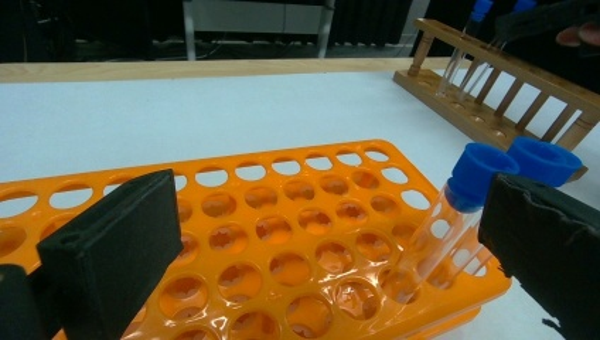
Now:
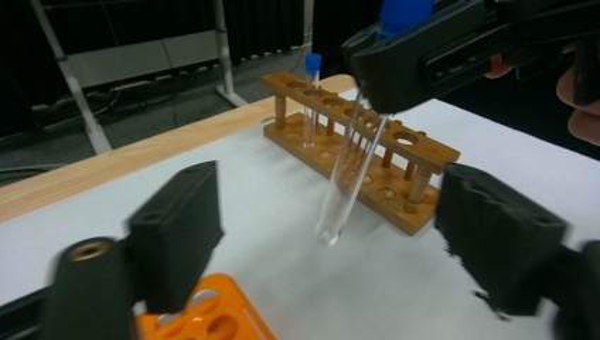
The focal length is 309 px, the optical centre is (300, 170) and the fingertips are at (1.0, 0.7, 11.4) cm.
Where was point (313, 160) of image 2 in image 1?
[445, 107]
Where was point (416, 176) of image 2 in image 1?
[571, 129]
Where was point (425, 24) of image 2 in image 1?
out of view
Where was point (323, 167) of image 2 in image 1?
[454, 114]
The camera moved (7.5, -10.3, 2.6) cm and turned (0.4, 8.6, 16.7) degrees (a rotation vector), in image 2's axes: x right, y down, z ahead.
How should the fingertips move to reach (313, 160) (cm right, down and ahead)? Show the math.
In image 1: (445, 107)
Lens distortion: small
With the camera's turn undone = (445, 107) rotated by (-0.4, -8.6, -16.7) degrees = (370, 82)
Shift in y = 82 − 160 = -78 px
Pixels from centre = 82 − 170 = -88 px
Depth = (focal length × move down − pixels from centre × move ahead) / shift = (309 × (-10.3) − (-88) × 2.6) / (-78) = (-3182.7 − (-228.8)) / (-78) = -2953.9 / (-78) = 37.9 cm
Right of the camera = (x − centre x) × depth / focal length = (313 − 300) × 37.9 / 309 = 1.6 cm
Down from the camera = (y − centre y) × depth / focal length = (160 − 170) × 37.9 / 309 = -1.2 cm
From the fingertips = (right, down, depth) − fingertips = (1.6, -1.2, 37.9) − (1.0, 0.7, 11.4) = (0.6, -1.9, 26.5) cm
Between the fingers? no
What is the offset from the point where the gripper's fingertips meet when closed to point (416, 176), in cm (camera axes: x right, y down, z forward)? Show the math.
In image 1: (571, 129)
Lens distortion: small
With the camera's turn undone = (571, 129) rotated by (-0.4, -8.6, -16.7) degrees = (479, 73)
Shift in y = 73 − 176 = -103 px
Pixels from centre = 73 − 170 = -97 px
Depth = (focal length × move down − pixels from centre × move ahead) / shift = (309 × (-10.3) − (-97) × 2.6) / (-103) = (-3182.7 − (-252.2)) / (-103) = -2930.5 / (-103) = 28.5 cm
Right of the camera = (x − centre x) × depth / focal length = (416 − 300) × 28.5 / 309 = 10.7 cm
Down from the camera = (y − centre y) × depth / focal length = (176 − 170) × 28.5 / 309 = 0.6 cm
From the fingertips = (right, down, depth) − fingertips = (10.7, 0.6, 28.5) − (1.0, 0.7, 11.4) = (9.7, -0.1, 17.1) cm
Between the fingers? no
